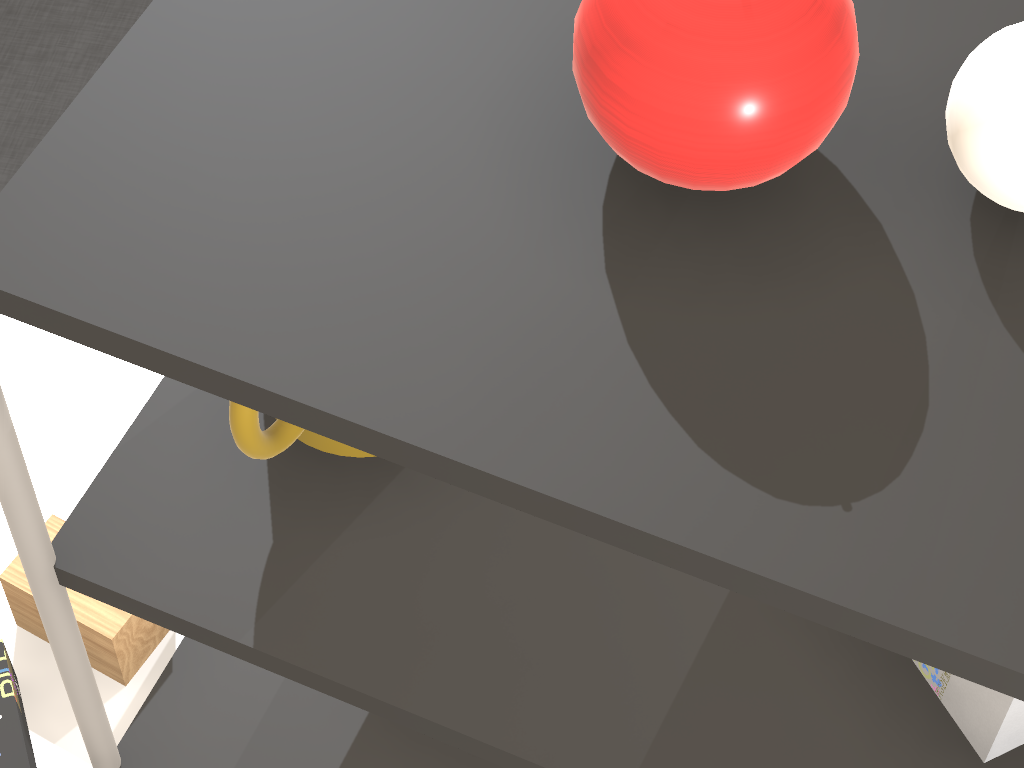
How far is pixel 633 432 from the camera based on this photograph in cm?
55.4

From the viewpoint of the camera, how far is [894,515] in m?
0.539

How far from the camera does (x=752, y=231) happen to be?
59.8 centimetres

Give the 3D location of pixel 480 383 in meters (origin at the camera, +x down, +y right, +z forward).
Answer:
(0.000, -0.009, 0.564)

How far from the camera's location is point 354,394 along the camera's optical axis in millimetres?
561

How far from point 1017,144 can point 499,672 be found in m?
0.255

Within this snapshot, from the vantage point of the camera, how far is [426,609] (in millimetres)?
707

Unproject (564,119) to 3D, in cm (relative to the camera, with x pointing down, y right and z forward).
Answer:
(-8.2, 1.6, 62.4)

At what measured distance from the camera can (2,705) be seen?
83.7 cm

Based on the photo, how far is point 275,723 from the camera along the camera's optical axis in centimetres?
86.0

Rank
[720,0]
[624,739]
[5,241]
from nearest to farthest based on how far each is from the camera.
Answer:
[720,0] → [5,241] → [624,739]

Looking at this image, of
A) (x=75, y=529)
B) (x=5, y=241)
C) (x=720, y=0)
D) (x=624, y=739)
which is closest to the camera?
(x=720, y=0)

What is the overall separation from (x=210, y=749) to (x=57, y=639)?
0.125 meters

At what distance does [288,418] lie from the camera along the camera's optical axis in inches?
22.37

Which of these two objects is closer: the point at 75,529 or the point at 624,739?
the point at 624,739

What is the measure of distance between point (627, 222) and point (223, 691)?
36.1cm

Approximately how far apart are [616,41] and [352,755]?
397mm

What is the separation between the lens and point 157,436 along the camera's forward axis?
2.458 feet

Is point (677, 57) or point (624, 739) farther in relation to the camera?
point (624, 739)

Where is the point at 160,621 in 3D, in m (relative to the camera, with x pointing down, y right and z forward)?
(0.084, -0.124, 0.713)

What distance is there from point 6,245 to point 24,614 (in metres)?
0.333

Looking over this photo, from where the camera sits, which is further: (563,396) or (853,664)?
(853,664)

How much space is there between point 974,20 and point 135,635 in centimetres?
44.2
